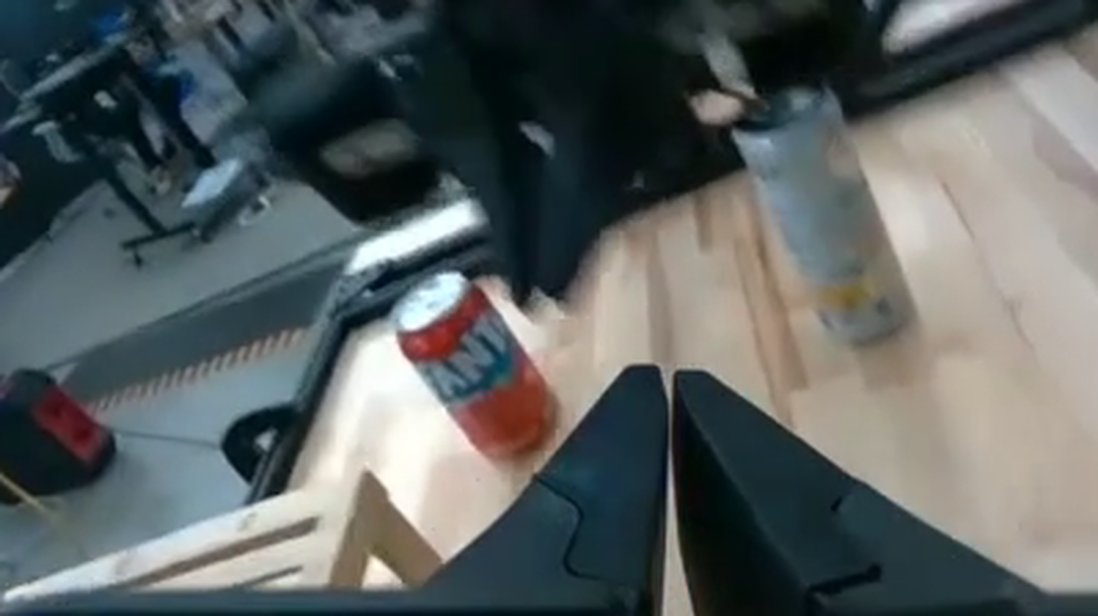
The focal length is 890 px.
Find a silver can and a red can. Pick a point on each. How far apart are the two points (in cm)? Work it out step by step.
Silver can: pixel (793, 147), depth ~ 46.6 cm
Red can: pixel (463, 353), depth ~ 55.2 cm
Gap across the image ~ 21.9 cm
Depth gap = 55.2 - 46.6 = 8.6 cm
Total distance = sqrt(gap across the image**2 + depth gap**2) = sqrt(21.9**2 + 8.6**2) = 23.5 cm
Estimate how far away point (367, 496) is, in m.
0.363
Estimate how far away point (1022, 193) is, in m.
0.574
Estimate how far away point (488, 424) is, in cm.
58.0
